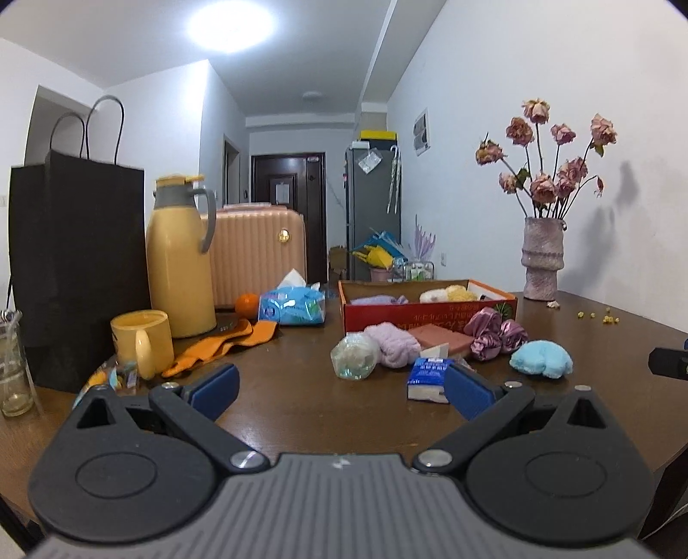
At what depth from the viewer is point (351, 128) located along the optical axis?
4.658 metres

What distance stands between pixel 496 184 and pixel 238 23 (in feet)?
7.797

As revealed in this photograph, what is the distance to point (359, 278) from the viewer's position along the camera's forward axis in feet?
11.064

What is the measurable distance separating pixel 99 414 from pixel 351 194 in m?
3.323

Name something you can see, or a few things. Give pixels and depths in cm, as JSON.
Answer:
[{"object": "worktop", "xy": [301, 404], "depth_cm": 34.6}, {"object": "red box", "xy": [430, 310], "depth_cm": 52.6}, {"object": "suitcase", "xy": [258, 254], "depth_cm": 72.1}]

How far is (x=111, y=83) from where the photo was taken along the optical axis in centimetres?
225.6

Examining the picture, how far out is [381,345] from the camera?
43.5 centimetres

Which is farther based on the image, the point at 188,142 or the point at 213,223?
the point at 188,142

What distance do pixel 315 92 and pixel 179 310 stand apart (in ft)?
12.983

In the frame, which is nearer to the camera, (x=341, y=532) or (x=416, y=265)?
(x=341, y=532)

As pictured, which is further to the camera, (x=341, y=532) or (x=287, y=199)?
(x=287, y=199)

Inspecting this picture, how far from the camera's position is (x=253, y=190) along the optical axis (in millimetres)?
4779

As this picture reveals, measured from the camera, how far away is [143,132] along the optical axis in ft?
8.070

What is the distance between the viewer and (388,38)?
2069 millimetres

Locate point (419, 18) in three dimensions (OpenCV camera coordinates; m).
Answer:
(0.569, -2.001, 1.720)

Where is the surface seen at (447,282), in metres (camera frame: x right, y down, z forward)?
(0.253, -0.011, 0.749)

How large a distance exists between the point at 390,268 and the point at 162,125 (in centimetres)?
258.9

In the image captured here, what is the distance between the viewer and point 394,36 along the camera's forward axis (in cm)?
203.5
